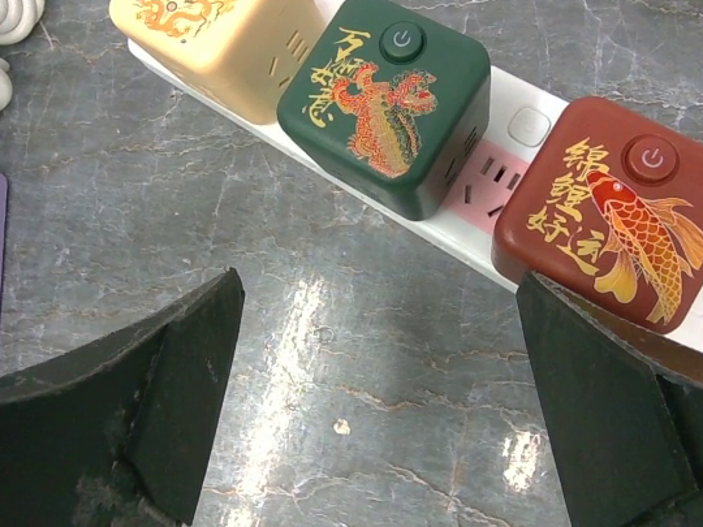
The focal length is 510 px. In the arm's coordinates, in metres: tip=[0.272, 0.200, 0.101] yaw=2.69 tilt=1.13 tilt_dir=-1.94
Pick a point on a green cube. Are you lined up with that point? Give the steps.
Green cube: at (387, 100)
Going straight down, the gripper lands at: (416, 310)
Offset right in the image ≈ 0.003 m
Offset up in the image ≈ 0.058 m
Image right, in the arm's axes = (cos(yaw), sin(yaw)) = (cos(2.69), sin(2.69)) = (-0.900, 0.436)
Image up, in the arm's axes = (-sin(yaw), cos(yaw)) = (-0.436, -0.900)
Move = offset right × image right + offset up × image up = 0.003 × (-0.900, 0.436) + 0.058 × (-0.436, -0.900) = (-0.028, -0.051) m
New position = tip + move = (0.272, 0.200) + (-0.028, -0.051) = (0.244, 0.149) m
Distance to move = √((-0.028)² + (-0.051)²) = 0.058 m
Lined up (within 0.02 m)? 0.058 ≥ 0.02, so no
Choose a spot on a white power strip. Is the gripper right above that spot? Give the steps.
White power strip: at (526, 111)
Going straight down, the gripper lands at: (416, 310)
Offset right in the image ≈ 0.051 m
Offset up in the image ≈ 0.075 m
Image right, in the arm's axes = (cos(yaw), sin(yaw)) = (cos(2.69), sin(2.69)) = (-0.900, 0.436)
Image up, in the arm's axes = (-sin(yaw), cos(yaw)) = (-0.436, -0.900)
Move = offset right × image right + offset up × image up = 0.051 × (-0.900, 0.436) + 0.075 × (-0.436, -0.900) = (-0.079, -0.045) m
New position = tip + move = (0.272, 0.200) + (-0.079, -0.045) = (0.193, 0.155) m
Distance to move = √((-0.079)² + (-0.045)²) = 0.091 m
Lined up (within 0.02 m)? 0.091 ≥ 0.02, so no
